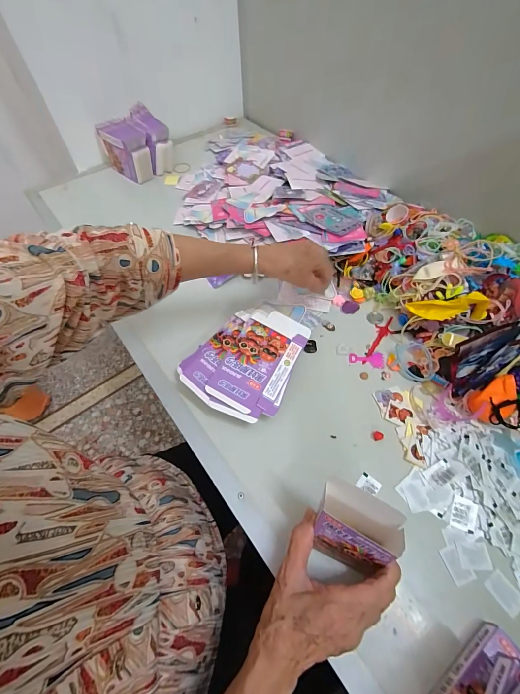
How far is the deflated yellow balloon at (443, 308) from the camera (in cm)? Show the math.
Opposite edges: (405, 307), (490, 305)
Real size ≈ 11.8 cm
Apparent size = √((490 − 405)² + (307 − 305)²) = 85 px
Focal length ≈ 310 px
Depth = focal length × real size ÷ apparent size = 310 × 11.8 ÷ 85 = 43.0 cm
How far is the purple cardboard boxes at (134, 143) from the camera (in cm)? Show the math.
Opposite edges: (137, 102), (168, 172)
Real size ≈ 18.1 cm
Apparent size = √((168 − 137)² + (172 − 102)²) = 77 px
Depth = focal length × real size ÷ apparent size = 310 × 18.1 ÷ 77 = 72.9 cm
